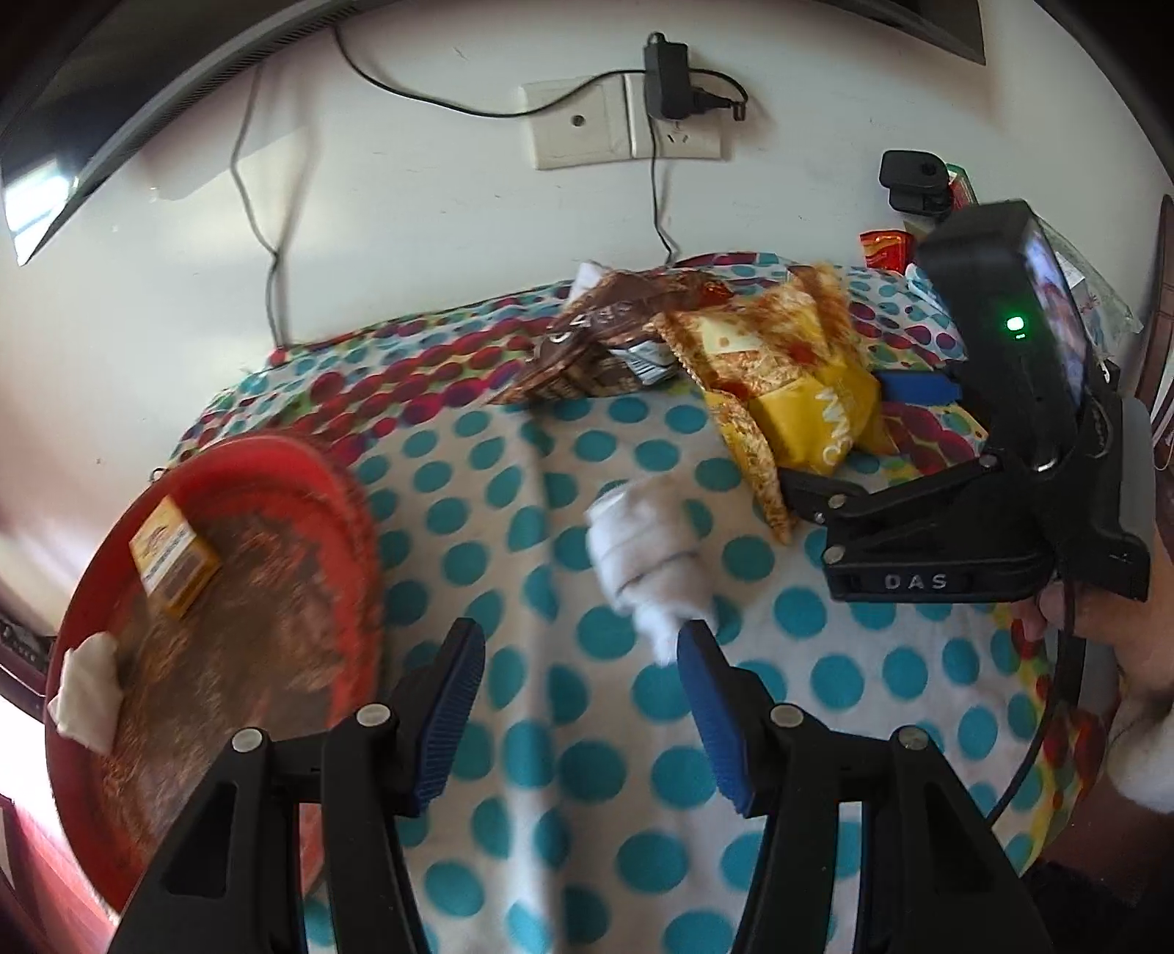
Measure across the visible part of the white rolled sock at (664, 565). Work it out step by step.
Physical span: about 3.8 cm
Opposite edges: (602, 591), (701, 550)
Span in pixels = sqrt((701 - 602)^2 + (591 - 550)^2) = 107 px
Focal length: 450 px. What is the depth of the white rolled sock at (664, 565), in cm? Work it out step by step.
Depth = focal length * physical span / span in pixels = 450 * 3.8 / 107 = 16.0 cm
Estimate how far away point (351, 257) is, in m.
0.332
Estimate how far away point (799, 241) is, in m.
0.378
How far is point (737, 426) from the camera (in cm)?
18.0
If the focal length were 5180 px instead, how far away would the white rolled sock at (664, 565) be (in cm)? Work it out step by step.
Depth = focal length * physical span / span in pixels = 5180 * 3.8 / 107 = 184.0 cm
